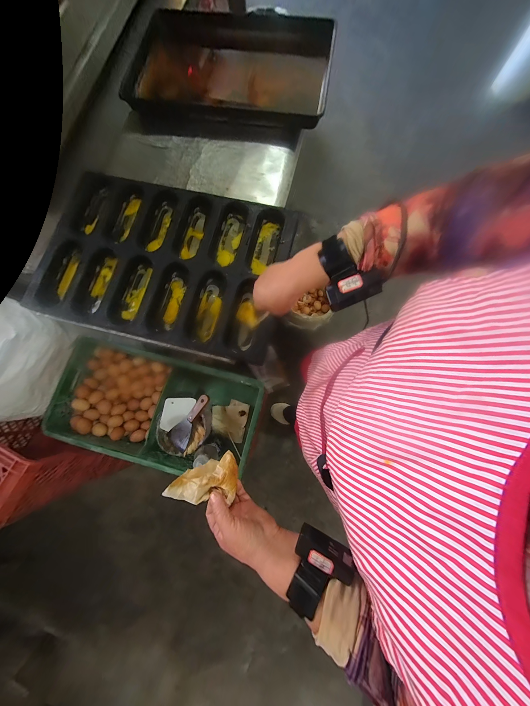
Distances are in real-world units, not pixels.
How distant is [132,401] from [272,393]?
670mm

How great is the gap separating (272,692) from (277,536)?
138.1 cm

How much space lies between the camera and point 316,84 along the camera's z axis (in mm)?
842

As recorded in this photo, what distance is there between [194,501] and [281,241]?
0.57 m

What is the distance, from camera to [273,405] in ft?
3.90

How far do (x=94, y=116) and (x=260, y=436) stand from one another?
156.7cm

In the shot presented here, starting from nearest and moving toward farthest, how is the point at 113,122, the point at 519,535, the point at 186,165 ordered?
the point at 519,535, the point at 186,165, the point at 113,122

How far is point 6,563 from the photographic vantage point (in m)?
1.13

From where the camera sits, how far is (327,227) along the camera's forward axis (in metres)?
1.48

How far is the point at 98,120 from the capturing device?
0.92 m

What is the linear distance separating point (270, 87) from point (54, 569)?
249.8cm

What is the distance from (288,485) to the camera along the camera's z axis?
3.804ft

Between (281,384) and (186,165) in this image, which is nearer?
(186,165)

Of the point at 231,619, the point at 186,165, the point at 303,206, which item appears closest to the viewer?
the point at 186,165

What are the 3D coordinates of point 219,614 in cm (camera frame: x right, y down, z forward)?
(-22.1, 126.7, 110.4)

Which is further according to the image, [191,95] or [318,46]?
[318,46]

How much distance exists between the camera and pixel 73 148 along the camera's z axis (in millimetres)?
882

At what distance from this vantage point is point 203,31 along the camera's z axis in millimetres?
746

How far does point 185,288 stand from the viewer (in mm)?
575

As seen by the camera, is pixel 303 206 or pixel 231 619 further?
pixel 303 206

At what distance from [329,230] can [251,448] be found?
1.42m

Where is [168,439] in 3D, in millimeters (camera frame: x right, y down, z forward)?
(-333, 300, 786)

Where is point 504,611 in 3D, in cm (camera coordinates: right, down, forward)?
(11.8, 12.7, 11.2)
